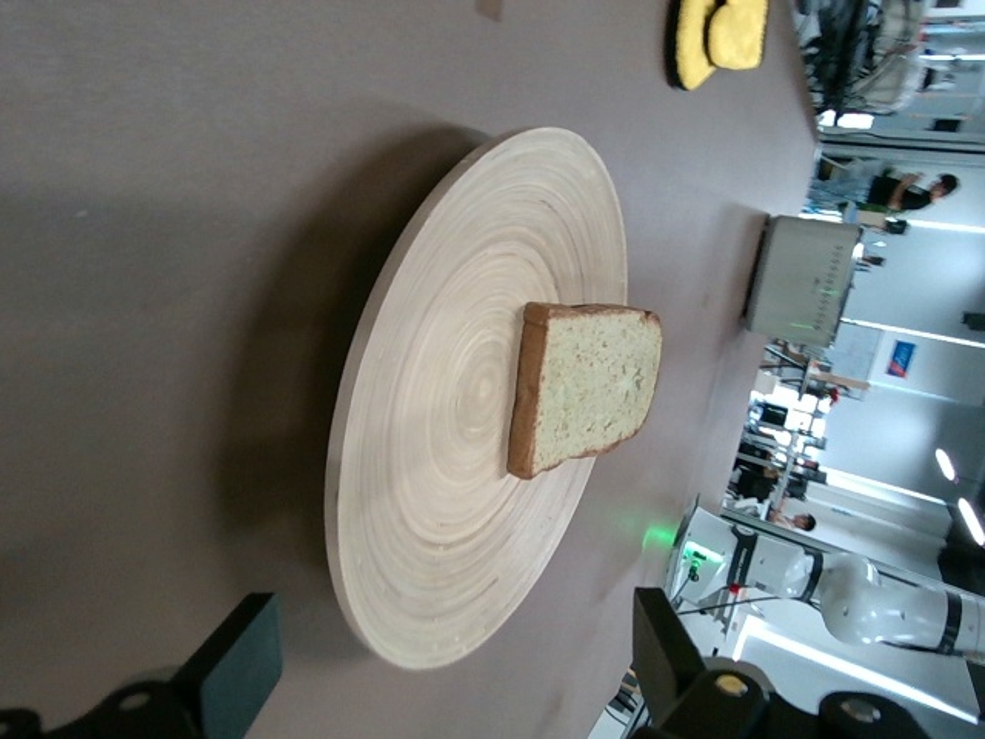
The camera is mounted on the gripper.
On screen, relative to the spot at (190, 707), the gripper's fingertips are higher.
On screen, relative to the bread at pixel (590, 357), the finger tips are lower.
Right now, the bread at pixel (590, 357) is 10 inches from the gripper tips.
